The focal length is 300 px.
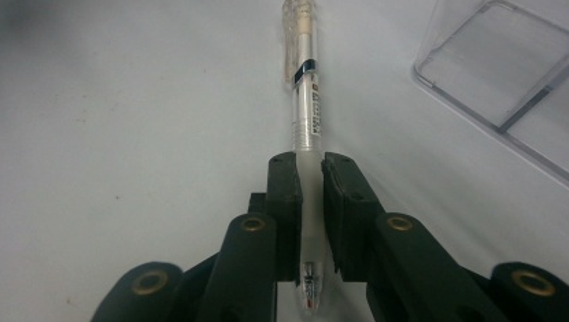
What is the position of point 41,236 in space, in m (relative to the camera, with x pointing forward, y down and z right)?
(0.127, 0.032, -0.104)

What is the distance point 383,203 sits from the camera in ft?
0.361

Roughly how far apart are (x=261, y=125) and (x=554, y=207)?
111 millimetres

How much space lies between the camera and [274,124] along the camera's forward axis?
130 millimetres

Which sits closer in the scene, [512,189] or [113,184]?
[512,189]

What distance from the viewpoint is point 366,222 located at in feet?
0.236

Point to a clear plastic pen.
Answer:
(305, 99)

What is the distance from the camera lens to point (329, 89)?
0.131 m

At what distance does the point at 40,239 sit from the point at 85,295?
0.036m

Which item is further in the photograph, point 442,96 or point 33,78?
point 33,78

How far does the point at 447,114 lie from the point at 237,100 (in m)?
0.089

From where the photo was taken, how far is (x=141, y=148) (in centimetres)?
13.5

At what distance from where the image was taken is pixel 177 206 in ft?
0.401

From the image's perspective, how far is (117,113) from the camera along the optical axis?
146 mm

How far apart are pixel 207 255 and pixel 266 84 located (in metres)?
0.079

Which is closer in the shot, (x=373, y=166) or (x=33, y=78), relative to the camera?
(x=373, y=166)

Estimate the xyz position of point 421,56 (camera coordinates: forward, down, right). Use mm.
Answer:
(131, -46, 60)

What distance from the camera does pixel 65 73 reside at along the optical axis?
162mm
